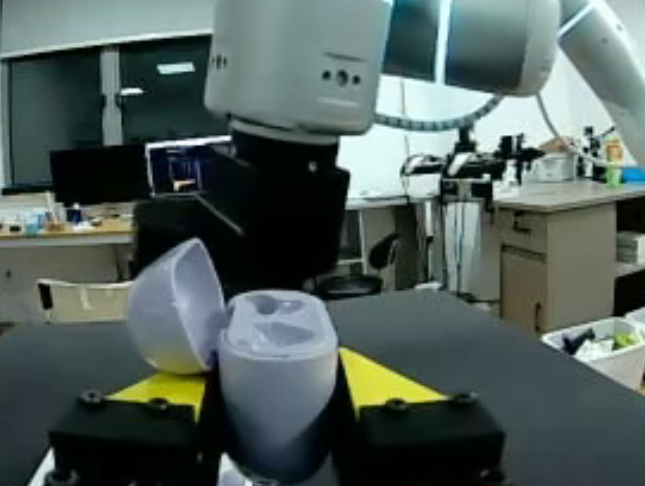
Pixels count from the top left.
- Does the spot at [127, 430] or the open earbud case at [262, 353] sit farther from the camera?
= open earbud case at [262, 353]
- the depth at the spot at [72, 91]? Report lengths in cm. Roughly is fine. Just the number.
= 276
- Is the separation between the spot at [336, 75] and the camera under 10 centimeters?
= no
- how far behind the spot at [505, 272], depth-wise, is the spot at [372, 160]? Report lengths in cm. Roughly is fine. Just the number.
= 99
